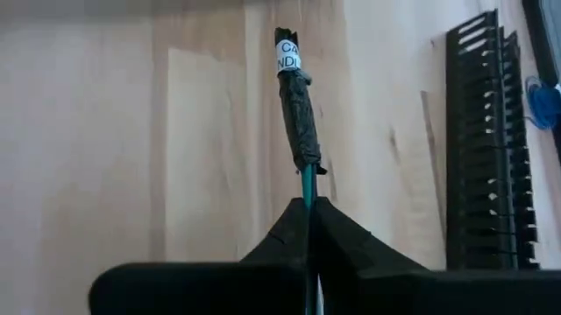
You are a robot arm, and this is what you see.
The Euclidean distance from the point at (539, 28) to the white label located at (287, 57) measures 581 millimeters.
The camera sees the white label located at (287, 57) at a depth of 120 millimeters.
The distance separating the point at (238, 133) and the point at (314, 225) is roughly 82 millimeters.
